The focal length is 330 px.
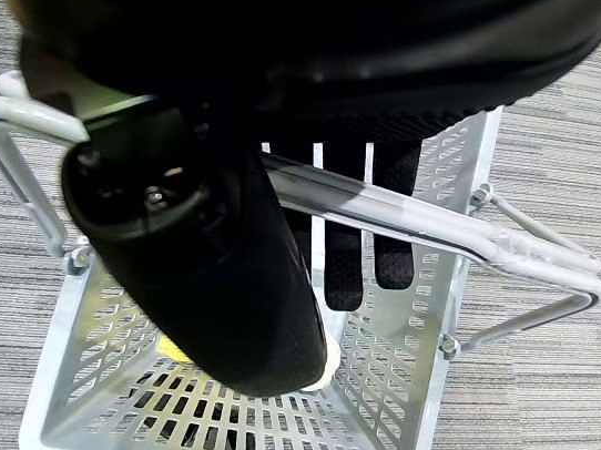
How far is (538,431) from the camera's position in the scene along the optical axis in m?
0.525

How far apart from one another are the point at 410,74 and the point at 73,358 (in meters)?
0.292

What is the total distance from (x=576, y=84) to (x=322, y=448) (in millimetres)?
1087

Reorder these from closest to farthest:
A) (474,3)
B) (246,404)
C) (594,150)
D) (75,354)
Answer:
(474,3), (75,354), (246,404), (594,150)

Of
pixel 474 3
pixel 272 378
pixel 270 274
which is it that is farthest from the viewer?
pixel 272 378

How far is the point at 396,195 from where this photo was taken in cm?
10.1

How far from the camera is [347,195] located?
98 mm

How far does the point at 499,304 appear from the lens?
61.0cm

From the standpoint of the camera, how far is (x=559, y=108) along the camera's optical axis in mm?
831

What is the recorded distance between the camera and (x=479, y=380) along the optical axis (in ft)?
1.810

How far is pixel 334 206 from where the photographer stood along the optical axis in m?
0.099

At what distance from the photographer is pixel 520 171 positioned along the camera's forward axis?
74.1 centimetres

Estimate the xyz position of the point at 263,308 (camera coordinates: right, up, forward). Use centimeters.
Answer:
(-0.8, -1.9, 7.3)

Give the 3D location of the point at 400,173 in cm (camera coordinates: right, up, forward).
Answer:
(3.7, 1.9, 12.1)

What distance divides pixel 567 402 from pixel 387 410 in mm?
489

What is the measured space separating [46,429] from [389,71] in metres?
0.295

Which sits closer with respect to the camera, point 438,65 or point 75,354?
point 438,65

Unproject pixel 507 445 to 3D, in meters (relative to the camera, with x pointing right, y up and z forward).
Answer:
(0.348, -0.370, 0.514)

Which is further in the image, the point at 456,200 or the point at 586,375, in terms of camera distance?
the point at 586,375

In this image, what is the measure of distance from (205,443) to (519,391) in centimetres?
55.8

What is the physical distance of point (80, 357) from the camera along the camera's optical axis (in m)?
0.255

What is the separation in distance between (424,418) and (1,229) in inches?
27.71

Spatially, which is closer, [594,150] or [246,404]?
[246,404]
